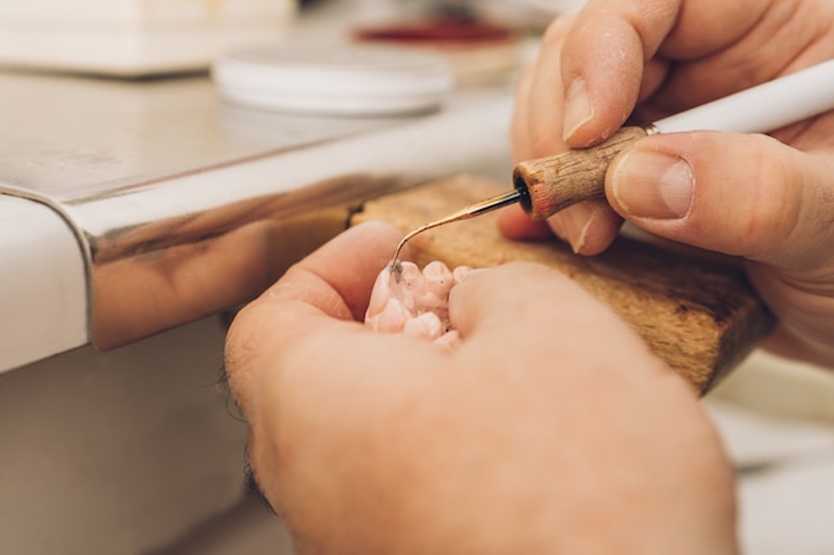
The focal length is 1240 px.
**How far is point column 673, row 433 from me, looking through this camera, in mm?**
192mm

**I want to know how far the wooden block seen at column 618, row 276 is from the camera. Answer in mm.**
265mm

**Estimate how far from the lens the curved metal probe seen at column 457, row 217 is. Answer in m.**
0.247m

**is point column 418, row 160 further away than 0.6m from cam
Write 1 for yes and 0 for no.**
0

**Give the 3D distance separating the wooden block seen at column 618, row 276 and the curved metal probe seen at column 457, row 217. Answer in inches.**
1.6in

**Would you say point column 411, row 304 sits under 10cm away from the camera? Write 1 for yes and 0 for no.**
0

